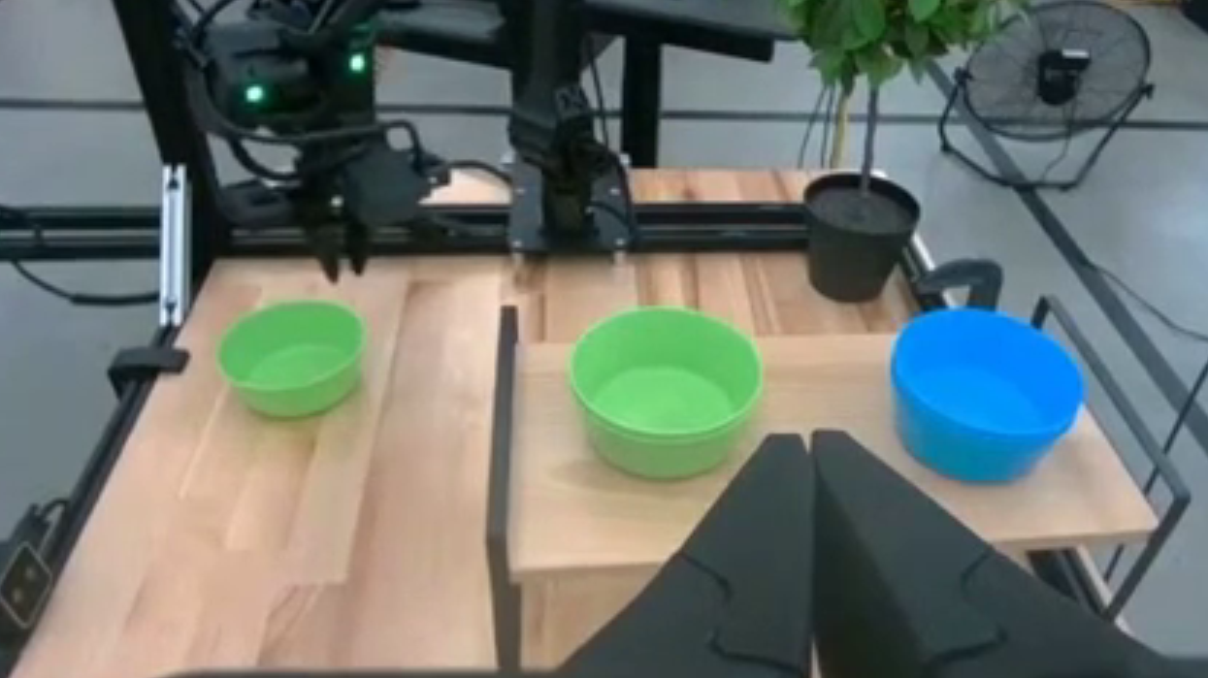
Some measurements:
(1) Estimate the real-world distance between the green bowl @ (665, 365) and the blue bowl @ (982, 373). Report lengths in cm.
Solution: 21.2
(2) width check, the green bowl @ (665, 365) vs 22 cm: is it wider
Return a boolean.
Solution: False
(3) Width of the blue bowl @ (982, 373) greater than 20 cm? Return a boolean.
Solution: False
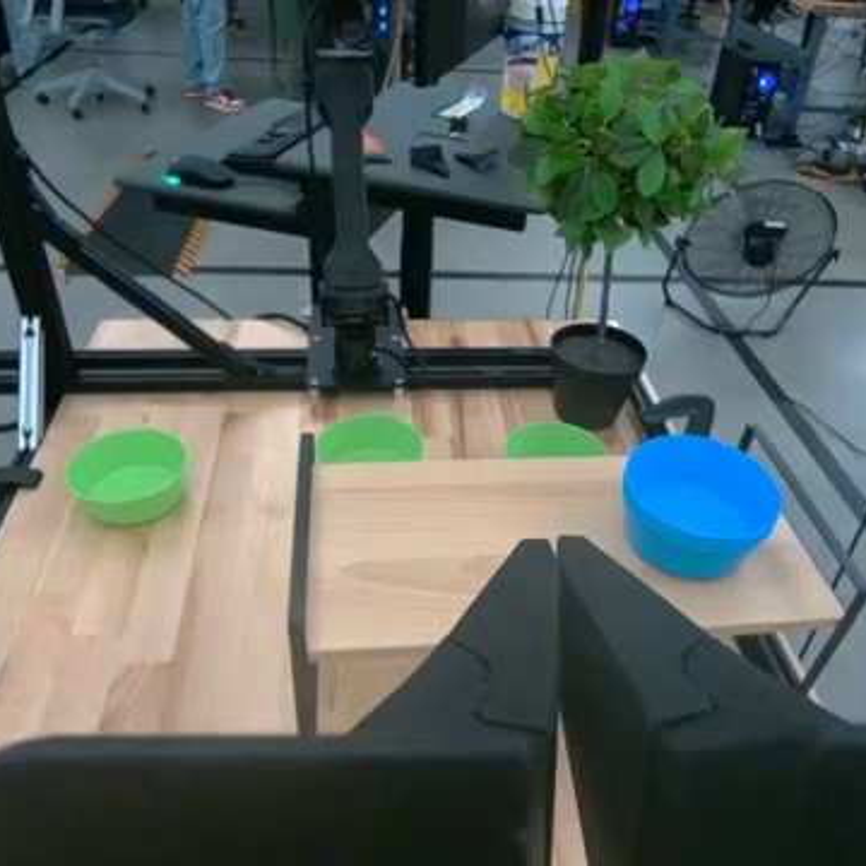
(4) Estimate the real-world distance between the green mini bowl @ (128, 467) and the blue mini bowl @ (698, 491). Report lengths in cm.
Solution: 58.9
(5) width check, the blue mini bowl @ (698, 491) vs 23 cm: is it wider
Return a boolean.
Solution: False
